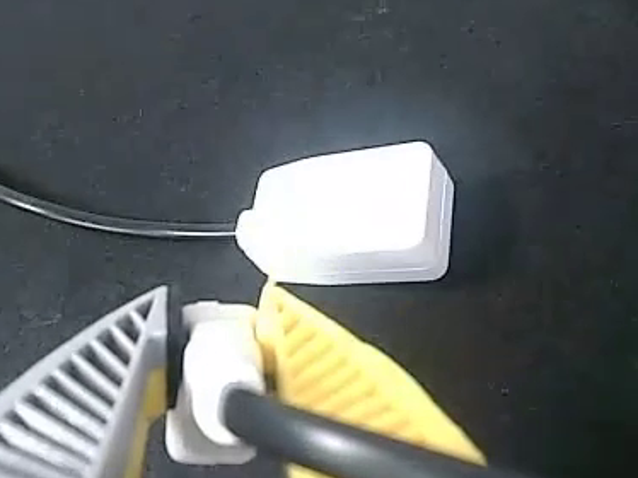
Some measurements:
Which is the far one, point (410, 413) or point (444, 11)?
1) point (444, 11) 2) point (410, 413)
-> 1
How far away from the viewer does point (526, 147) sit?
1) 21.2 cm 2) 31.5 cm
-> 1
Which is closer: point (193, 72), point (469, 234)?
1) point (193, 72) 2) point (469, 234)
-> 2
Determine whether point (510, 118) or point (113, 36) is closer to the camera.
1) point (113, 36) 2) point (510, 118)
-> 2
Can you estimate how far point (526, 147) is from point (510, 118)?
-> 1.0 cm
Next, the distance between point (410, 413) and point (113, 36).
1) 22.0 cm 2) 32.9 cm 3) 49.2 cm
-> 1
